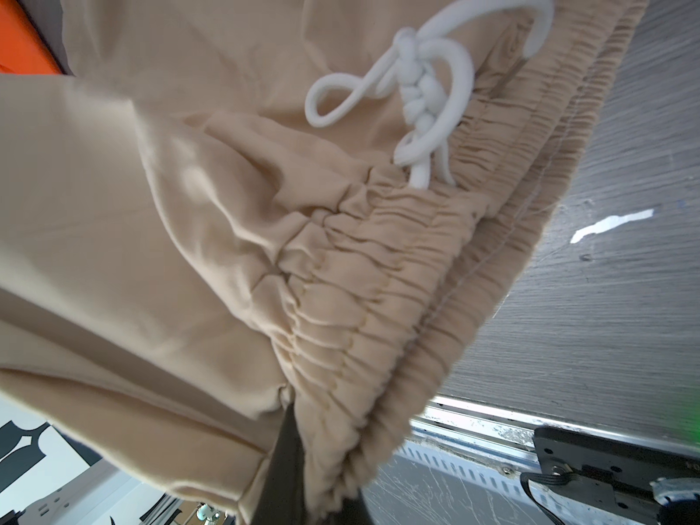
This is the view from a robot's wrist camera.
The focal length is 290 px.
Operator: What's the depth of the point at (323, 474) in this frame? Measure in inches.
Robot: ~2.4 in
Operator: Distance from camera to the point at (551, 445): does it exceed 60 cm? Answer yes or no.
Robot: no
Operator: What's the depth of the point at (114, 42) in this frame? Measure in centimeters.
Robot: ~28.5 cm
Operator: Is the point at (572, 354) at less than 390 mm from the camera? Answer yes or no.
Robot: yes
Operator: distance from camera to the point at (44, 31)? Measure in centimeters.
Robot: ~36.0 cm
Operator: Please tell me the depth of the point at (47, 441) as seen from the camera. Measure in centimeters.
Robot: ~57.0 cm
